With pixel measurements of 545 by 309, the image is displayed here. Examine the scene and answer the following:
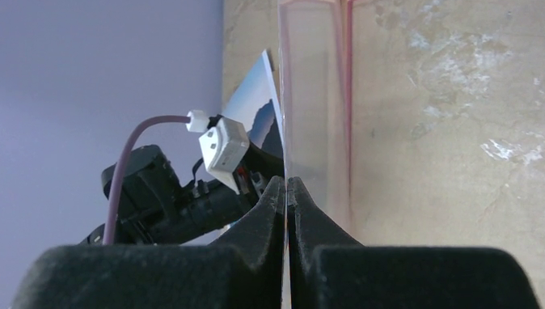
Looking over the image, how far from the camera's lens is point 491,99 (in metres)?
0.275

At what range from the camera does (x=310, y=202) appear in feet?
0.361

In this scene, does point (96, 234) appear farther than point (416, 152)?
Yes

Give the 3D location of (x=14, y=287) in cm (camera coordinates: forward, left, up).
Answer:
(68.2, 48.4, -24.9)

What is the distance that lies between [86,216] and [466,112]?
72.0 cm

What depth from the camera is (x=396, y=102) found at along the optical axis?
361mm

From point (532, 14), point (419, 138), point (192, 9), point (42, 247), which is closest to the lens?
point (532, 14)

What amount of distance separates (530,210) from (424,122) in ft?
0.385

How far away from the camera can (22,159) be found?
677mm

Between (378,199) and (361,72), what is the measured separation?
0.149 m

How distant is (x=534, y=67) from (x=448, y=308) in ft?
0.956

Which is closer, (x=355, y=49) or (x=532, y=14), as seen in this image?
(x=532, y=14)

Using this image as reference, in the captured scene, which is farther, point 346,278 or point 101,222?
point 101,222

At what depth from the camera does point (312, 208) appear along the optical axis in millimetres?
104

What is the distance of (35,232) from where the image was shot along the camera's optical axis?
27.31 inches

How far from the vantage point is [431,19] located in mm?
322

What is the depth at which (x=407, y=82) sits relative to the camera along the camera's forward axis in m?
0.349

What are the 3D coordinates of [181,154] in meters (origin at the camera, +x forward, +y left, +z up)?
(0.817, 0.207, 0.001)

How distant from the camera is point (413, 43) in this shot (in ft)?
1.117

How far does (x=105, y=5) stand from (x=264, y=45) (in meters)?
0.366

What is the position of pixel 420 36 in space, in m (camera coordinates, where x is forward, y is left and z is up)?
(0.334, -0.145, 0.115)

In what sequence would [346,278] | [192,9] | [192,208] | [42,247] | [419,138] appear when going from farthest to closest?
[192,9], [42,247], [192,208], [419,138], [346,278]

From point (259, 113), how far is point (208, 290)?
602 millimetres
